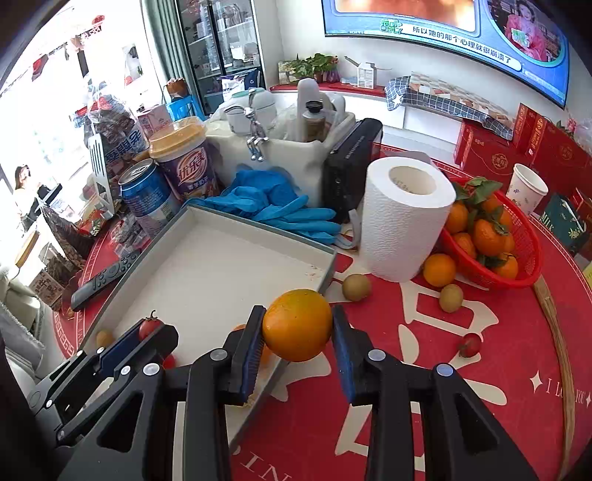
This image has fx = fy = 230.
Check whether the distance from the camera to pixel (314, 178) is below 10 cm. Answer yes or no.
No.
Work out how far pixel (116, 321) is from the camera's viewpoint. (Unit: cm)
Approx. 20.5 cm.
Next: pixel (349, 185) or pixel (298, 423), which is closer to the camera?
Pixel (298, 423).
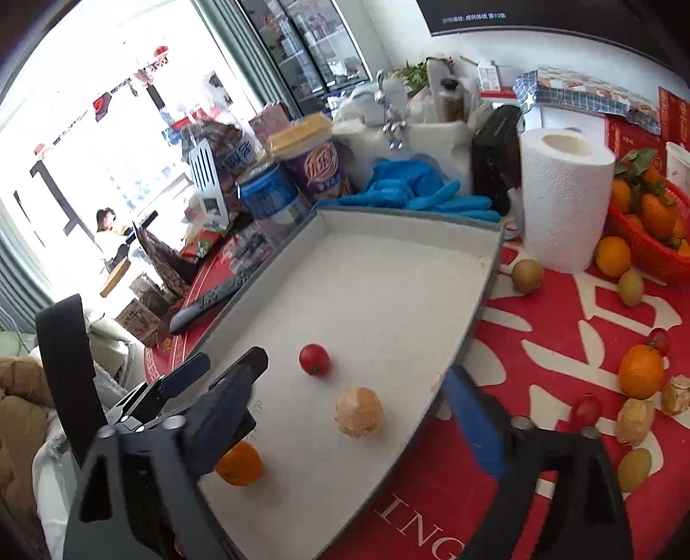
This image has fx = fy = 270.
Check whether the distance from the camera to pixel (137, 191) is below 500 cm. Answer yes or no.
Yes.
Work out how far pixel (443, 344) is from the camera's viewpoint. (Unit: cm)
Approx. 17.3 cm.
Next: pixel (209, 315) or pixel (528, 126), which is closer to the camera?
Pixel (209, 315).
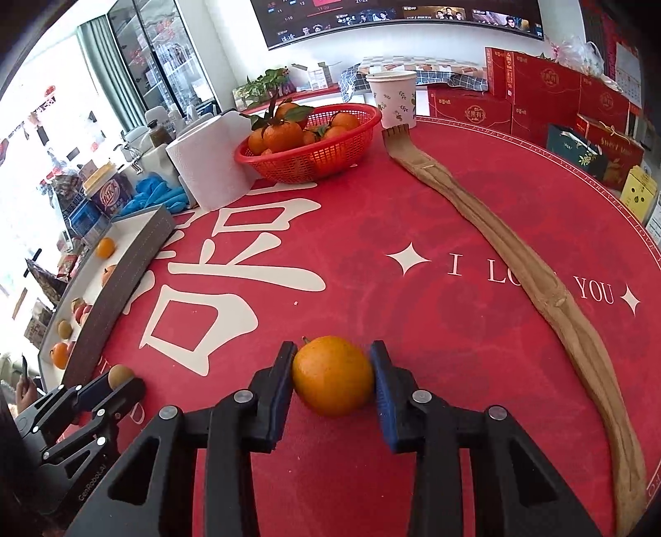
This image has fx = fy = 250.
Check whether the distance from the camera to pixel (275, 179) is below 60 cm. Answer yes or no.
Yes.
Work out how far pixel (530, 271) is from the camera's viewpoint. (Unit: cm)
Approx. 12.3 cm.
Next: pixel (316, 427) or pixel (194, 360), which is closer to the camera?
Pixel (316, 427).
